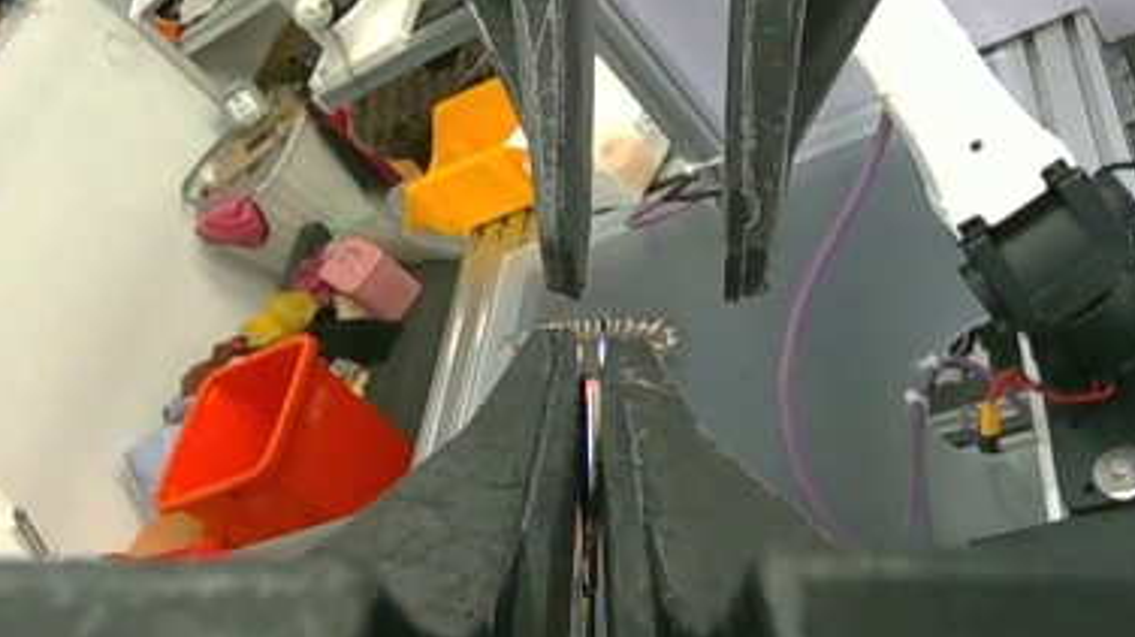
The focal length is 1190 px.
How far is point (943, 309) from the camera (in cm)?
75.3
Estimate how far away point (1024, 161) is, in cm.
57.0
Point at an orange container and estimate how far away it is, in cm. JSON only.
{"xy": [279, 454], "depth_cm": 195.2}
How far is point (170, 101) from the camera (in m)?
3.06
